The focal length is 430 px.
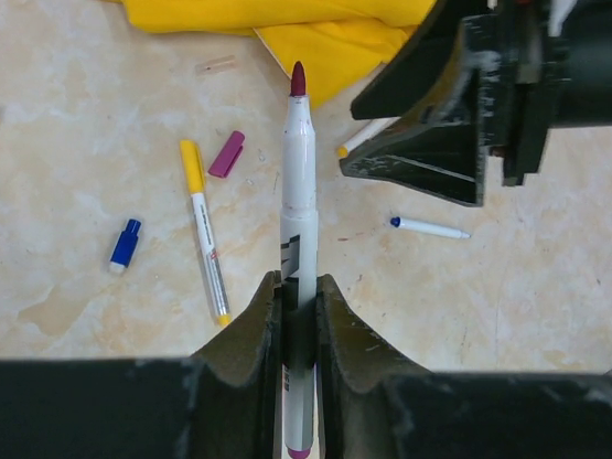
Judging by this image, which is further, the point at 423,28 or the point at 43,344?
the point at 43,344

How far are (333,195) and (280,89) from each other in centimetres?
10.2

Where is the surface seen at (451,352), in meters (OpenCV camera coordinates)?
(0.129, 0.109, 0.384)

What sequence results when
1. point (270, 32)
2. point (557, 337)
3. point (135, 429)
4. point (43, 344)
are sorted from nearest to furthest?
point (135, 429), point (43, 344), point (270, 32), point (557, 337)

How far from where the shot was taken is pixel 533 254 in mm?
439

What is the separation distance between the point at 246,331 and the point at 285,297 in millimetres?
26

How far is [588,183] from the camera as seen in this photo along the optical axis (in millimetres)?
488

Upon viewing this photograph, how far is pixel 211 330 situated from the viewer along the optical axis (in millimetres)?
315

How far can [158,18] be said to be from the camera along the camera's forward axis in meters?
0.316

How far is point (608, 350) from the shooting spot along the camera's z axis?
0.450 meters

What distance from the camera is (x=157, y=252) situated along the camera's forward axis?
12.28 inches

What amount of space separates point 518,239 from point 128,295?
0.367 m

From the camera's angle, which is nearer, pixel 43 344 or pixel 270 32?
pixel 43 344

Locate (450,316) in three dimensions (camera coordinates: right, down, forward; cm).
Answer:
(13.0, 7.8, 39.0)

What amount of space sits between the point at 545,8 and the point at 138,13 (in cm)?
27.4

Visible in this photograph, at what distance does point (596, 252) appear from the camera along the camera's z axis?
47.1 centimetres

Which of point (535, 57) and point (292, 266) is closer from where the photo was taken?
point (292, 266)

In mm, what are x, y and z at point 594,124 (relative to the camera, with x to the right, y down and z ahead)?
(120, -44, 179)

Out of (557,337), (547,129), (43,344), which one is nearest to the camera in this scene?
(547,129)

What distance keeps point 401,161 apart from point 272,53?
0.613 feet

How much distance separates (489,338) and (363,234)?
15.7 centimetres

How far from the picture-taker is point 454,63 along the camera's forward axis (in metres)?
0.159

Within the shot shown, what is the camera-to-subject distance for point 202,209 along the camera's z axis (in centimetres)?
31.9
